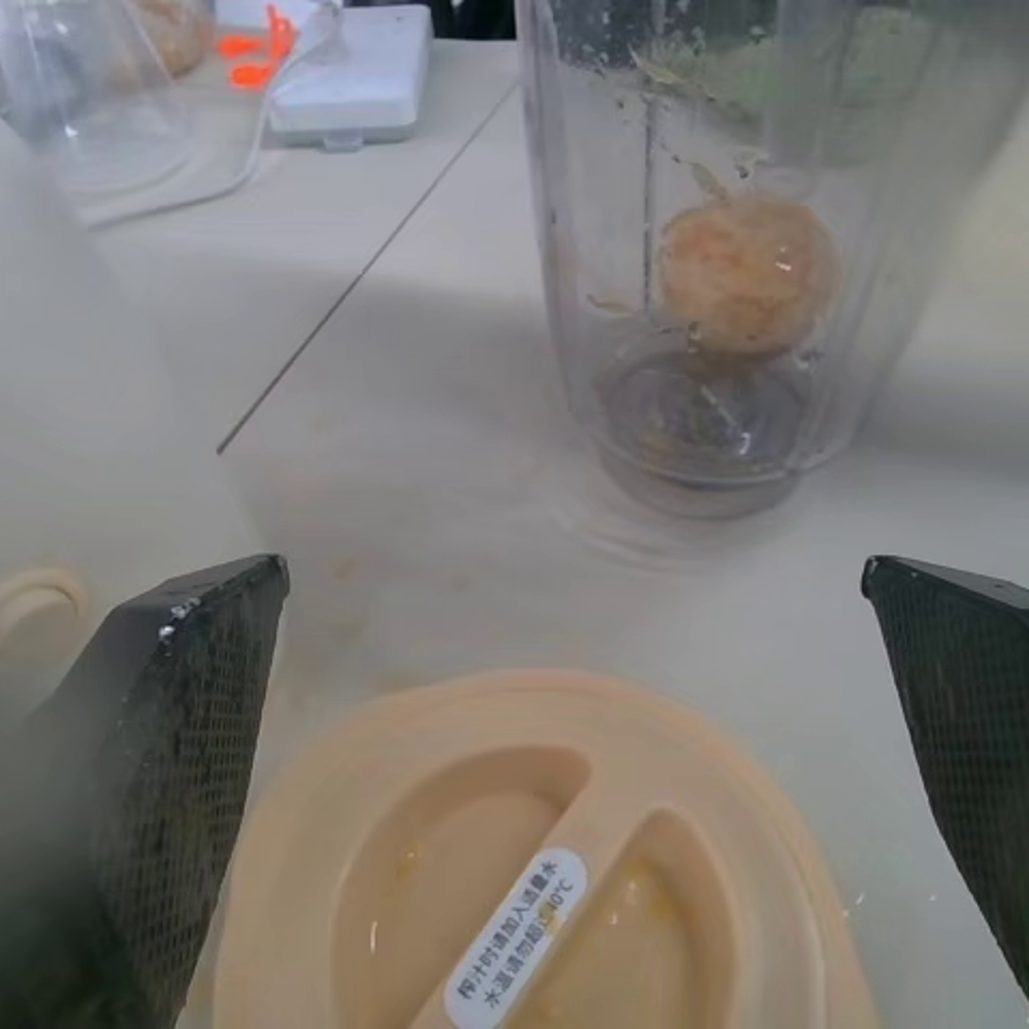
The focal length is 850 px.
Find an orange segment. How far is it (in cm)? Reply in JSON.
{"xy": [747, 273], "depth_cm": 20.0}
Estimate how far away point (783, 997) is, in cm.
15.2
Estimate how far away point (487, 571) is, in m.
0.263
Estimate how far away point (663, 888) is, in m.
0.173
